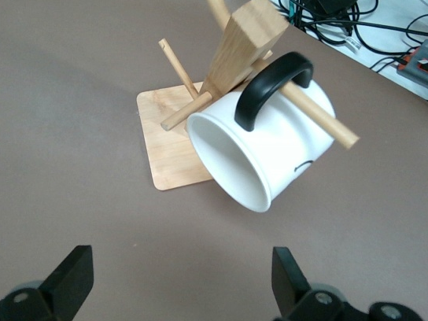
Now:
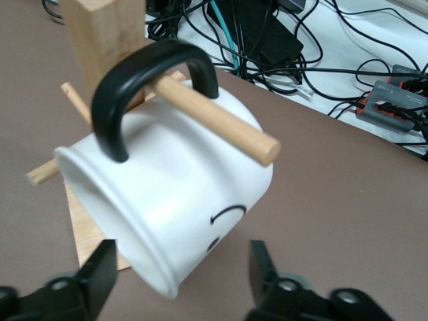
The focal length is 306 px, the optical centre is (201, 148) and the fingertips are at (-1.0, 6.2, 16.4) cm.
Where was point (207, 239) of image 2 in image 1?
[289, 182]
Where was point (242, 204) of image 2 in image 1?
[312, 160]
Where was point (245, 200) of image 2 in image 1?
[314, 157]
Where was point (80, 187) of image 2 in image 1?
[196, 135]
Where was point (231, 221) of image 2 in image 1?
[303, 169]
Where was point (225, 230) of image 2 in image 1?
[298, 174]
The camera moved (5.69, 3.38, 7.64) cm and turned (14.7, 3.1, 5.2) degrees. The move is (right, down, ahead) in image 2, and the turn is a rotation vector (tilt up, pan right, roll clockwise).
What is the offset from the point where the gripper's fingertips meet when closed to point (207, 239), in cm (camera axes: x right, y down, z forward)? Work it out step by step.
Match in image 1: (289, 182)
Lens distortion: small
With the camera's turn undone = (289, 182) rotated by (-14.7, -3.1, -5.2) degrees = (283, 256)
Shift in x = 283 - 207 = 76 px
Pixels from centre = 283 - 201 = 82 px
Depth = (focal length · move right - pixels from centre · move ahead) / shift = (306 · 5.69 - 82 · 7.64) / 76 = (1741.14 - 626.48) / 76 = 1114.66 / 76 = 14.7 cm
Right of the camera = (x - centre x) · depth / focal length = (207 - 201) · 14.7 / 306 = 0.3 cm
Down from the camera = (y - centre y) · depth / focal length = (239 - 148) · 14.7 / 306 = 4.4 cm
Offset = (right, down, depth) - fingertips = (0.3, 4.4, 14.7) - (-1.0, 6.2, 16.4) = (1.3, -1.8, -1.7) cm
Between the fingers? no
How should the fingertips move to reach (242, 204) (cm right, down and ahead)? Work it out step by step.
Match in image 1: (312, 160)
Lens distortion: small
With the camera's turn undone = (312, 160) rotated by (-14.7, -3.1, -5.2) degrees = (302, 230)
Shift in x = 302 - 242 = 60 px
Pixels from centre = 302 - 201 = 101 px
Depth = (focal length · move right - pixels from centre · move ahead) / shift = (306 · 5.69 - 101 · 7.64) / 60 = (1741.14 - 771.64) / 60 = 969.5 / 60 = 16.2 cm
Right of the camera = (x - centre x) · depth / focal length = (242 - 201) · 16.2 / 306 = 2.2 cm
Down from the camera = (y - centre y) · depth / focal length = (204 - 148) · 16.2 / 306 = 3.0 cm
Offset = (right, down, depth) - fingertips = (2.2, 3.0, 16.2) - (-1.0, 6.2, 16.4) = (3.2, -3.2, -0.2) cm
Between the fingers? no
